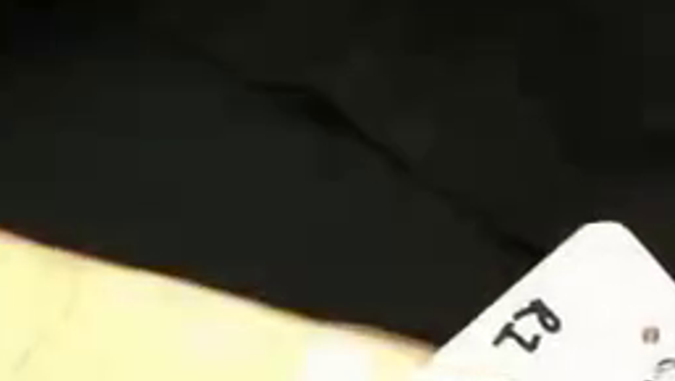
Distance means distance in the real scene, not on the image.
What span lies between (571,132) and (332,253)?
0.044 m

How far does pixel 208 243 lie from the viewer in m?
0.128

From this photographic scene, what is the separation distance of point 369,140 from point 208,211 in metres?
0.027

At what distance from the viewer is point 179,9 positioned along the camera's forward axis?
0.138m

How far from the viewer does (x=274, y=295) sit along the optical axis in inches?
5.00

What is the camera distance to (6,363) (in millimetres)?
122

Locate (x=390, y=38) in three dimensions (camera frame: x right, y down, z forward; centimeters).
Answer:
(0.9, -2.4, 14.1)

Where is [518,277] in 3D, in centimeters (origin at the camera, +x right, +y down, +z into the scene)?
(2.8, 1.4, 13.1)

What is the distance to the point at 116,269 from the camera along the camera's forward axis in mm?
127

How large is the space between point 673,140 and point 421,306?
49 mm

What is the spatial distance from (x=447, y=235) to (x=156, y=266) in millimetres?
44

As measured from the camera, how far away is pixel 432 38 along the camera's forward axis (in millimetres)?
142

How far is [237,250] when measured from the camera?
0.128m

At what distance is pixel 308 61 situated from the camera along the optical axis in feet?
0.453

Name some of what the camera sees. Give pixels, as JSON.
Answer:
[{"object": "white paper tag", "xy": [605, 353]}]
